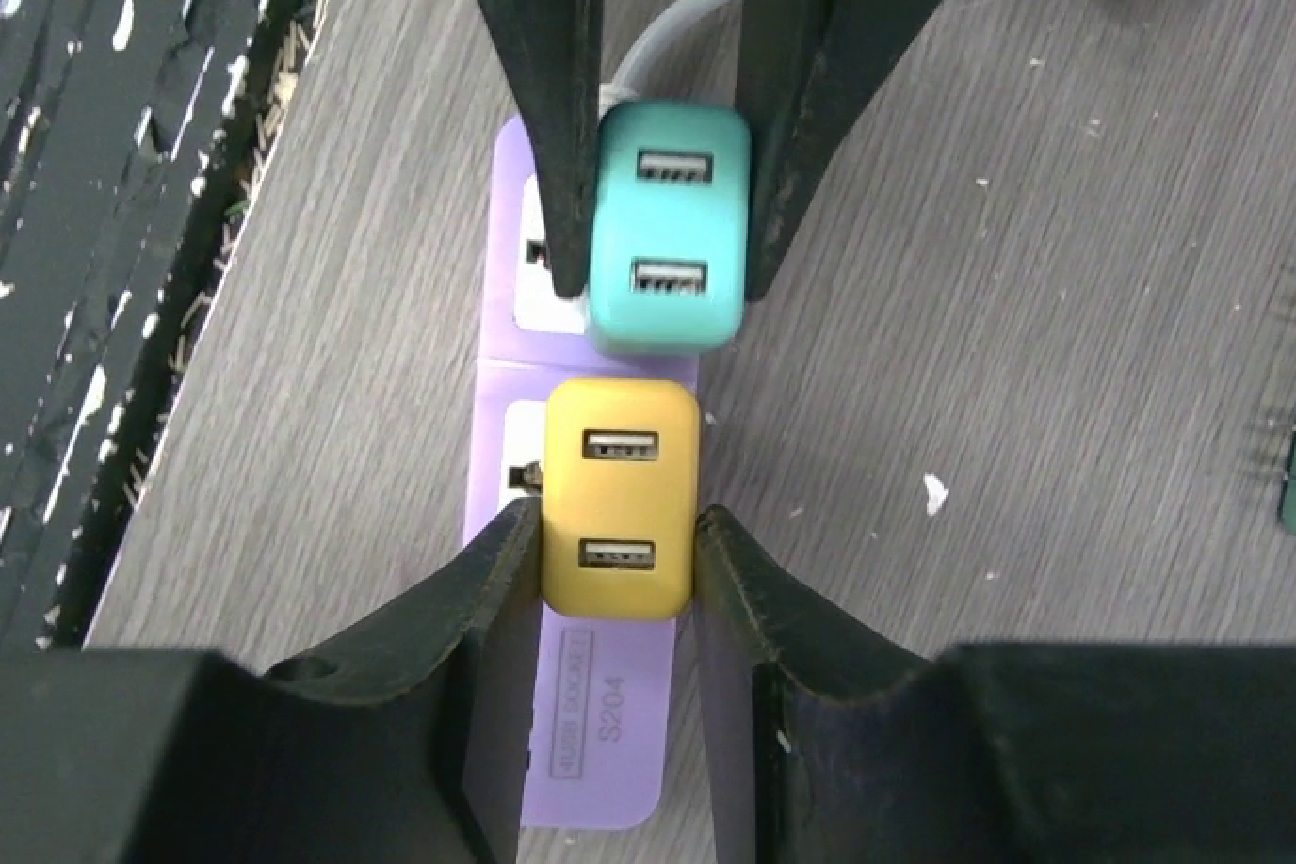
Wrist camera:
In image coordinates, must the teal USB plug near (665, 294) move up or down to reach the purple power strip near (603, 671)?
Down.
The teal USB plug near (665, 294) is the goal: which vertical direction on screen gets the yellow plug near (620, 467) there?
Up.
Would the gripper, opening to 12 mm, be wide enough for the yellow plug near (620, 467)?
No.
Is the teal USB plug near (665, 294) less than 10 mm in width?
No.
